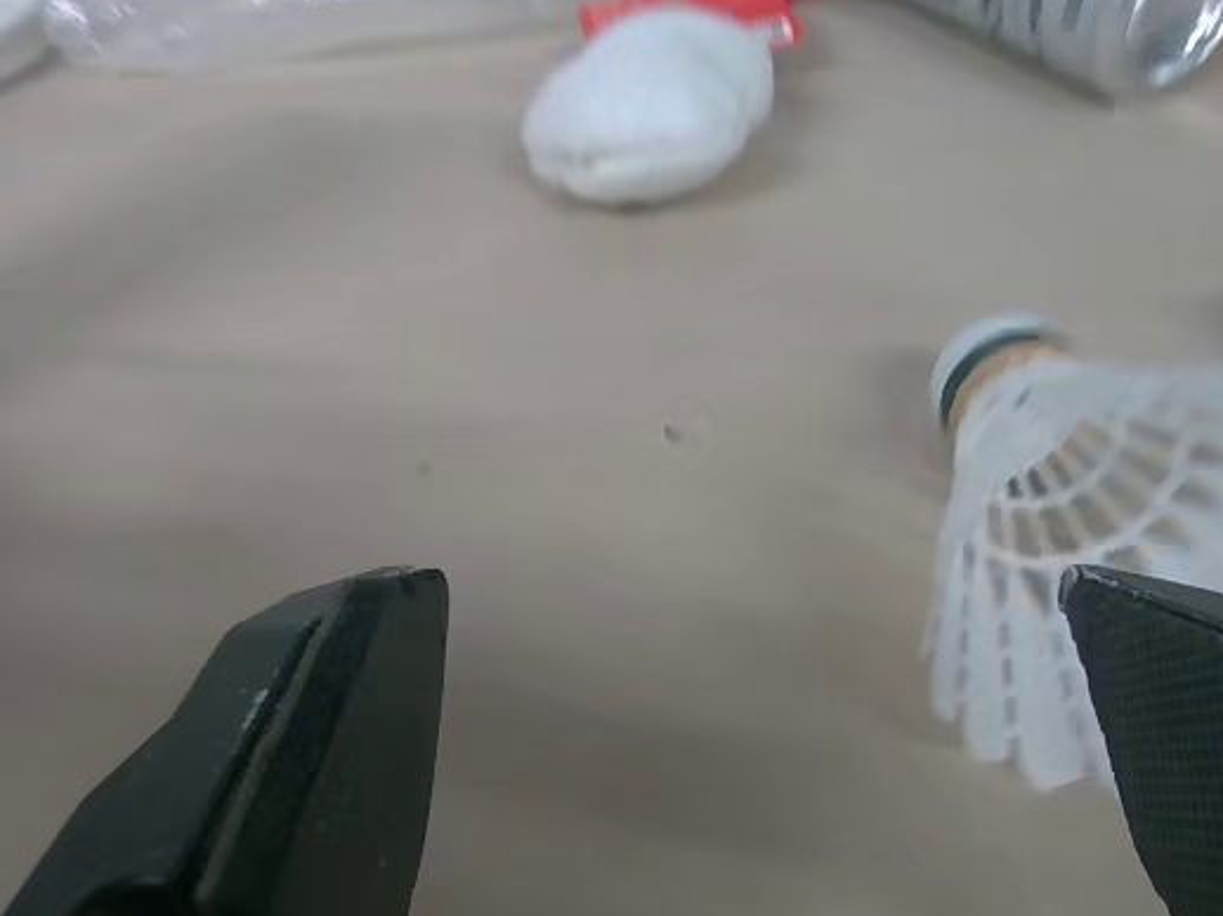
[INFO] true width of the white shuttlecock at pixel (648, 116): 5.0cm
